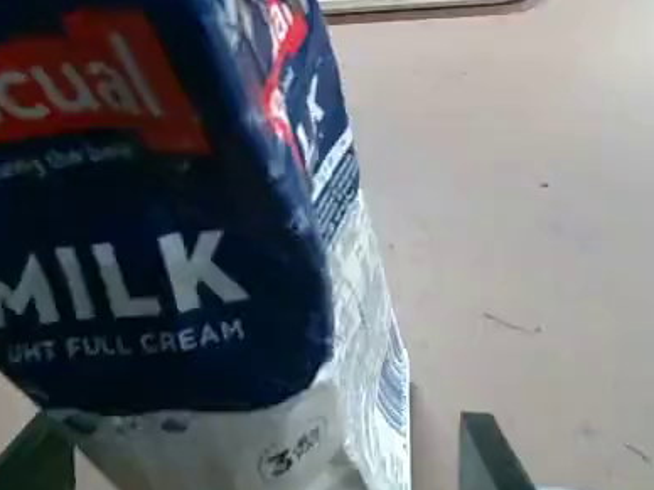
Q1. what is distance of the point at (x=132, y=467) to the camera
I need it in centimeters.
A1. 12.0

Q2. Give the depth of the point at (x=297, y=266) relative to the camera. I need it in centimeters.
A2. 9.5

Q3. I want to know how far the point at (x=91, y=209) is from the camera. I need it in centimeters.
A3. 8.6

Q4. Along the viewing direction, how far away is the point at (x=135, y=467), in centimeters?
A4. 12.0

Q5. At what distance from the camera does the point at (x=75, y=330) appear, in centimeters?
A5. 9.9

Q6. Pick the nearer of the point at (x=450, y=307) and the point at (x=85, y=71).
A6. point at (x=85, y=71)

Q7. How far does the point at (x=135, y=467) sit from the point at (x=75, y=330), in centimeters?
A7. 3.5

